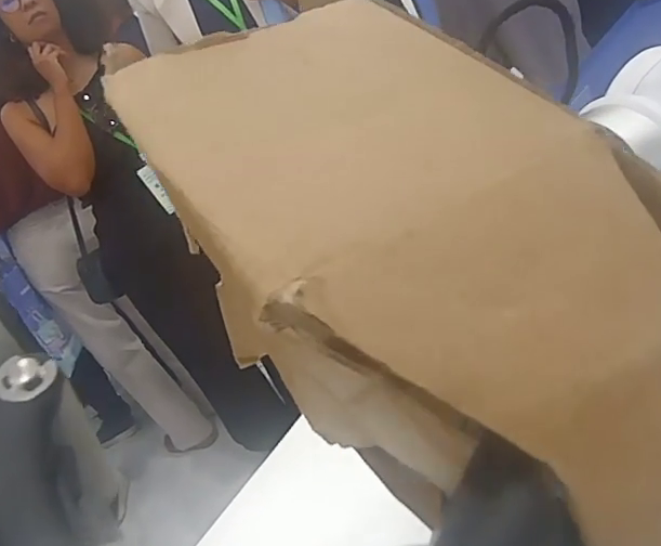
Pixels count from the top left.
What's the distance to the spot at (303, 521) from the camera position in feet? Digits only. 1.9
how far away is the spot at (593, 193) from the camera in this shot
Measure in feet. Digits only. 0.3
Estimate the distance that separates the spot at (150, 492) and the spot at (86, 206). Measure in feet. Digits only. 3.5
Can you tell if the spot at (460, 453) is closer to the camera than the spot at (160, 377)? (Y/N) Y
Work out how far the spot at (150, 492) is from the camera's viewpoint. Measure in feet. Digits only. 5.8
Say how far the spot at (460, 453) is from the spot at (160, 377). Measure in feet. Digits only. 5.7
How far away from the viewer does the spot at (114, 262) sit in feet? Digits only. 4.3
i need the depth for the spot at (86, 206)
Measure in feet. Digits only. 4.2
